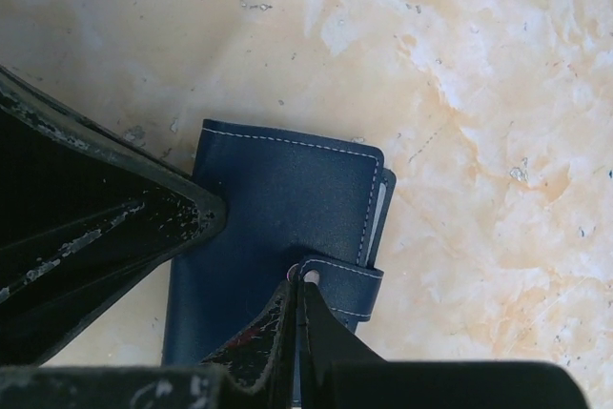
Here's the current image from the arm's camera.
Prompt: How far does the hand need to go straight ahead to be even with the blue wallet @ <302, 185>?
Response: around 0.03 m

